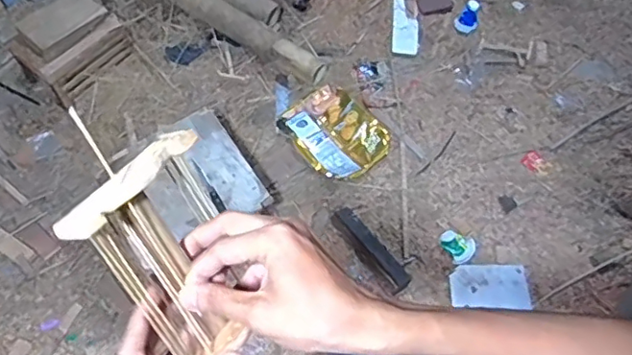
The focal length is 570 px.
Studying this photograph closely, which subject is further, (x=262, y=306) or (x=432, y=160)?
(x=432, y=160)

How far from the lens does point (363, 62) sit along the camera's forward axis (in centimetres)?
161.0

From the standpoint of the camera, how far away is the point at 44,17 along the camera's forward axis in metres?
1.41

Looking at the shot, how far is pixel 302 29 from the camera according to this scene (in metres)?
1.64

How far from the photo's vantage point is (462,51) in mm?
1620

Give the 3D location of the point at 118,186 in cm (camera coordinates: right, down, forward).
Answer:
(-11.6, 0.5, 33.7)

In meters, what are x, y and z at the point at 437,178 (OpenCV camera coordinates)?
(0.308, 0.004, 1.453)

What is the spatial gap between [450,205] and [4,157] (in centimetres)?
114.3

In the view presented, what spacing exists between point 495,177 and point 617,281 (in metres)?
0.36

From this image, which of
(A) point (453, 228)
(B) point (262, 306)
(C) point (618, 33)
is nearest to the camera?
(B) point (262, 306)

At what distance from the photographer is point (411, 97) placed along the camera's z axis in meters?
1.57

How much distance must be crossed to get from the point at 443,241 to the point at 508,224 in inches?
7.00

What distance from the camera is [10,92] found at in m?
1.53

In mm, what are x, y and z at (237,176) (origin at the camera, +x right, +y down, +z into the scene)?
(-169, -3, 1242)

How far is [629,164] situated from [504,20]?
0.54 m

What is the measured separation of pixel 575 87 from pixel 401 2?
0.55 metres

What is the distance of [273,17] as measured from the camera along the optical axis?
1612 mm

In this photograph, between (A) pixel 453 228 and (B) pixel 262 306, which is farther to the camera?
(A) pixel 453 228

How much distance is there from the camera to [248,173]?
1.25m

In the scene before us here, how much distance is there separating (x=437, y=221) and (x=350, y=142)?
0.30 metres

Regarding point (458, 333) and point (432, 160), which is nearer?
point (458, 333)

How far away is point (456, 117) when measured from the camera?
1.54 m

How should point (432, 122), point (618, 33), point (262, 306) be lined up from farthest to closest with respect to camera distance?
point (618, 33), point (432, 122), point (262, 306)
